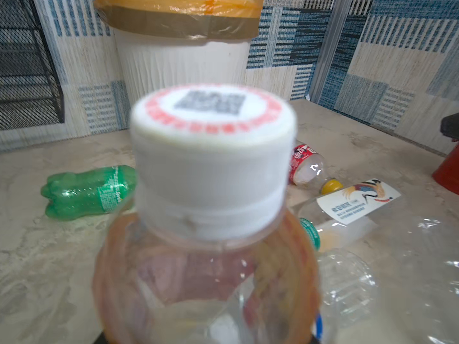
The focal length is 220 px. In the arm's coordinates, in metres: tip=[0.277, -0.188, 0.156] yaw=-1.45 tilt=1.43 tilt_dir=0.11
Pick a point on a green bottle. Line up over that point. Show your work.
Green bottle: pixel (89, 192)
Where the gripper would land: below the picture
Error right in the picture ≈ -0.145 m
Error up in the picture ≈ 0.176 m
Picture right, in the arm's axes = (cos(yaw), sin(yaw)) = (cos(-1.45), sin(-1.45)) = (0.121, -0.993)
Picture up, in the arm's axes = (-sin(yaw), cos(yaw)) = (0.993, 0.121)
Move = error right × picture right + error up × picture up = -0.145 × (0.121, -0.993) + 0.176 × (0.993, 0.121) = (0.157, 0.165) m
New position = tip + move = (0.277, -0.188) + (0.157, 0.165) = (0.434, -0.023) m
Distance to move = √(0.157² + 0.165²) = 0.228 m
Lined up to begin with (within 0.02 m)? 0.228 ≥ 0.02, so no
